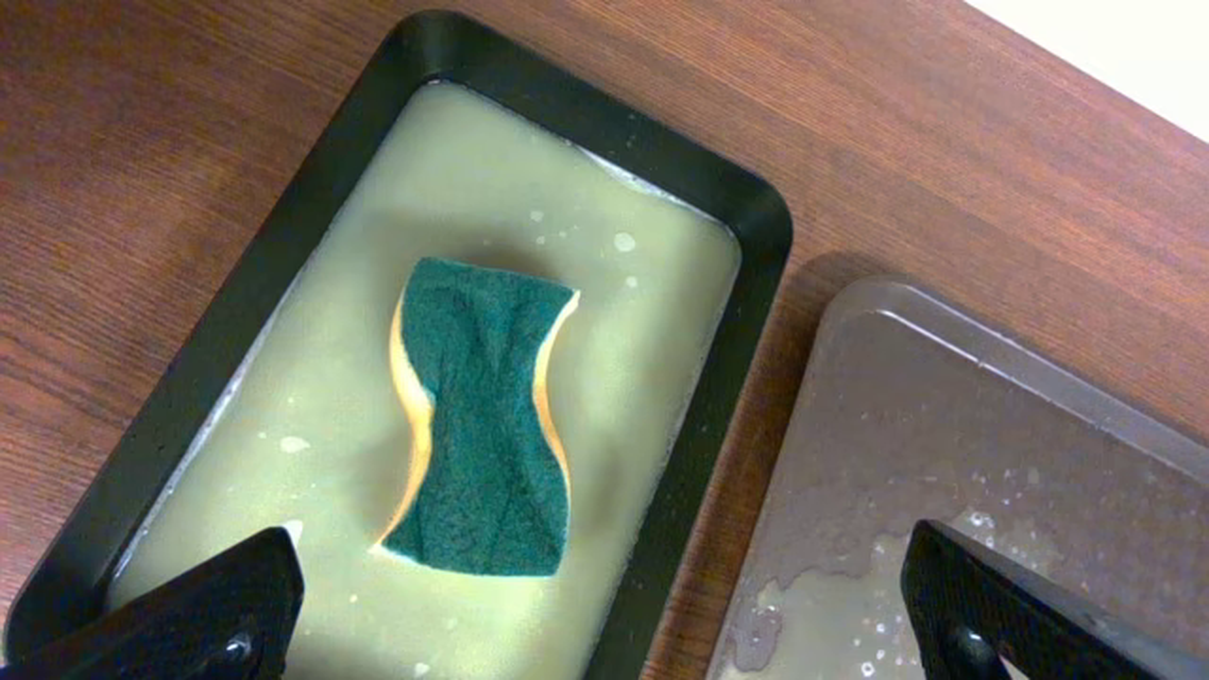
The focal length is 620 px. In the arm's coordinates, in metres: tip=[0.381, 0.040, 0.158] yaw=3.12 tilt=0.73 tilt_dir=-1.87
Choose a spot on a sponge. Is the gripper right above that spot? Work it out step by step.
Sponge: at (484, 509)
Spot straight below the gripper: (512, 521)
Error right in the image ≈ -0.010 m
Error up in the image ≈ 0.004 m
Image right, in the arm's axes = (cos(yaw), sin(yaw)) = (cos(3.12), sin(3.12)) = (-1.000, 0.022)
Image up, in the arm's axes = (-sin(yaw), cos(yaw)) = (-0.022, -1.000)
Move = error right * image right + error up * image up = -0.010 * (-1.000, 0.022) + 0.004 * (-0.022, -1.000) = (0.010, -0.004) m
New position = tip + move = (0.381, 0.040) + (0.010, -0.004) = (0.391, 0.036) m
Length of the move = sqrt(0.010^2 + (-0.004)^2) = 0.011 m
Lined up (within 0.02 m)? 0.011 < 0.02, so yes
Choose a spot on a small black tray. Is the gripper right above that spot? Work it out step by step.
Small black tray: at (439, 48)
Spot straight below the gripper: (512, 521)
Error right in the image ≈ -0.040 m
Error up in the image ≈ 0.199 m
Image right, in the arm's axes = (cos(yaw), sin(yaw)) = (cos(3.12), sin(3.12)) = (-1.000, 0.022)
Image up, in the arm's axes = (-sin(yaw), cos(yaw)) = (-0.022, -1.000)
Move = error right * image right + error up * image up = -0.040 * (-1.000, 0.022) + 0.199 * (-0.022, -1.000) = (0.036, -0.200) m
New position = tip + move = (0.381, 0.040) + (0.036, -0.200) = (0.417, -0.160) m
Length of the move = sqrt(0.036^2 + (-0.200)^2) = 0.203 m
Lined up (within 0.02 m)? 0.203 >= 0.02, so no
